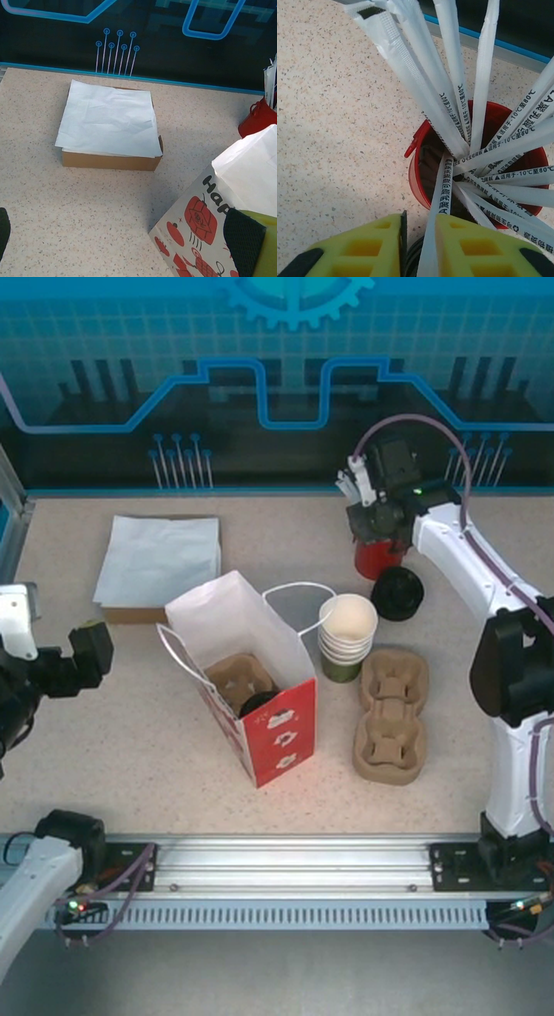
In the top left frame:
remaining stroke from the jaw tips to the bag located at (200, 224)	12cm.
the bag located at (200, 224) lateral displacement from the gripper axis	Right by 10cm.
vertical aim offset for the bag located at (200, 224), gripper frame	Down by 13cm.
